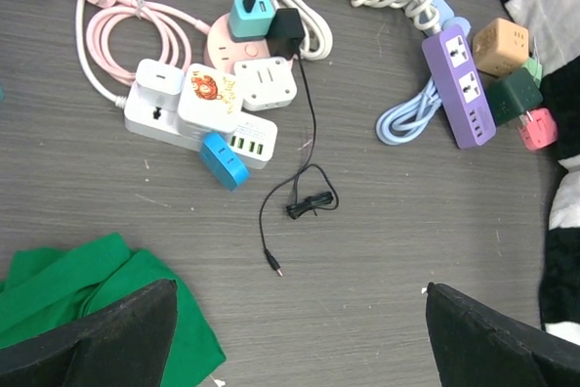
<question>What width must the gripper clear to close on the socket at (458, 85), in metres? Number only.</question>
<answer>0.057</answer>
<question>How long is the socket at (458, 85) from one end to the other, in metres? Number only.</question>
<answer>0.158</answer>
<question>Checking: how far is the teal plug at (254, 23) from my camera right now, in metres? Number only.</question>
<answer>0.451</answer>
